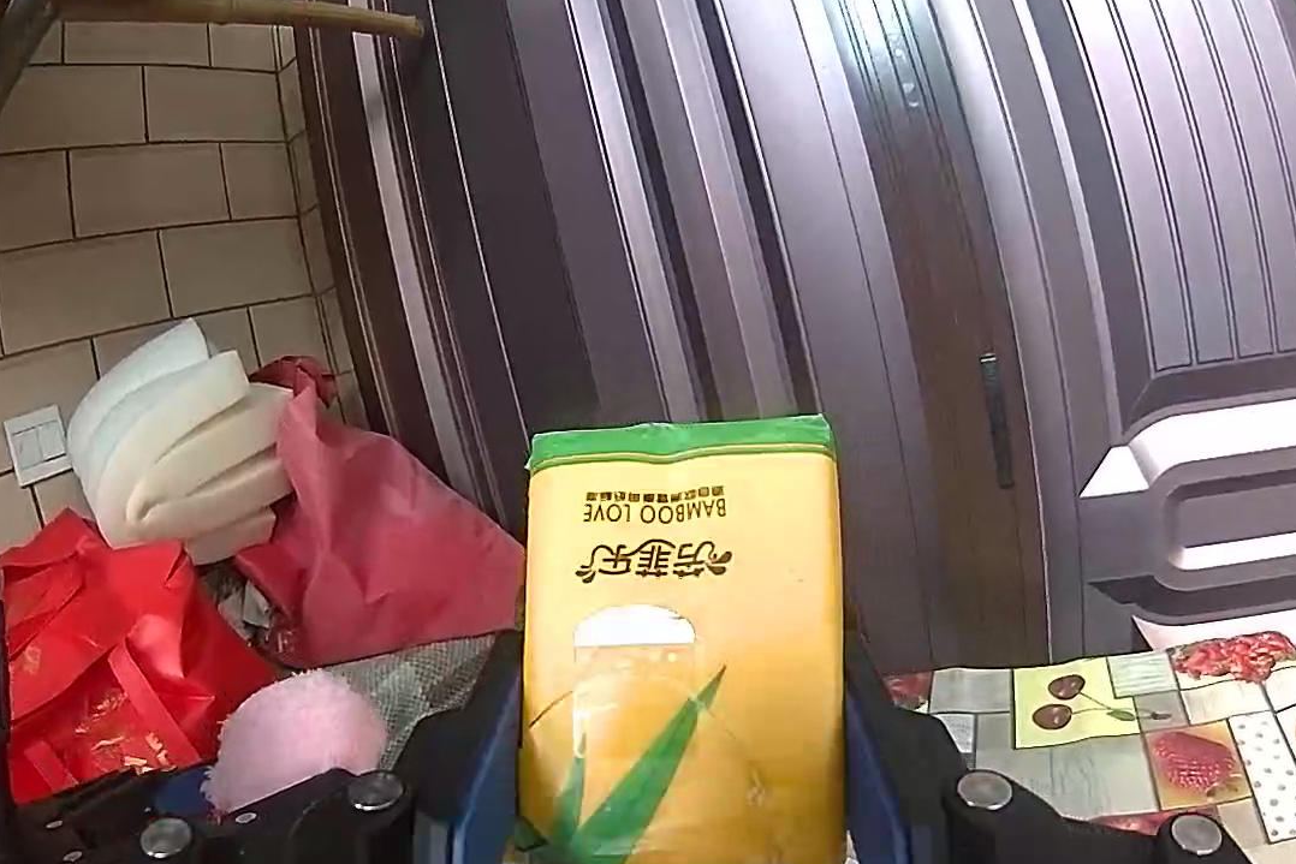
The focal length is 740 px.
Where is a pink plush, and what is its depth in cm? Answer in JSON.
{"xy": [310, 725], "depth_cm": 21.8}
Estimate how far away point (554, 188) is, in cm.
105.3
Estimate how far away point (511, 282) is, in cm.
97.2
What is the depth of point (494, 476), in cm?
101.2
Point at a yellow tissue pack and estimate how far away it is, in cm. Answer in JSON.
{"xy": [684, 552], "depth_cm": 10.5}
